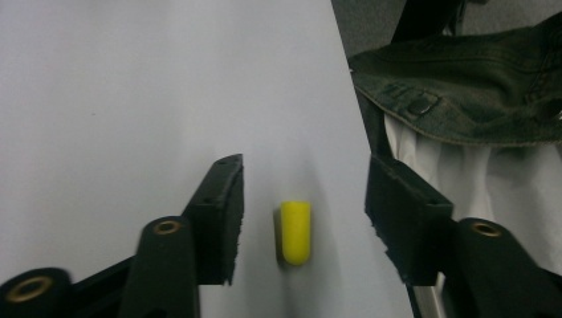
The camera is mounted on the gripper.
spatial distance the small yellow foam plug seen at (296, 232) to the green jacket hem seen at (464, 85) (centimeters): 27
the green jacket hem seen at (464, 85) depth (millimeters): 291
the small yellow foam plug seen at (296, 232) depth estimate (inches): 5
